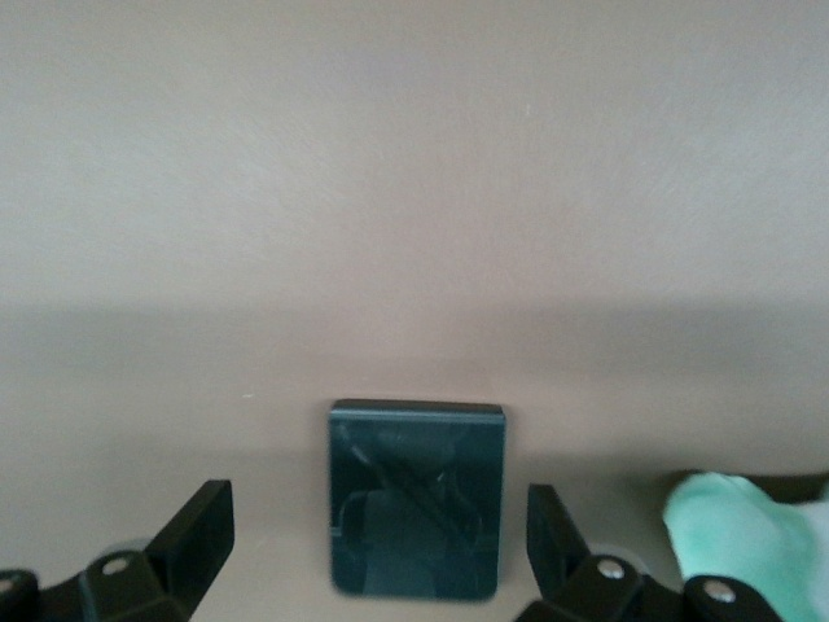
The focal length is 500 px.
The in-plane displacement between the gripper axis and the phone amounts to 10 millimeters right and 24 millimeters down.
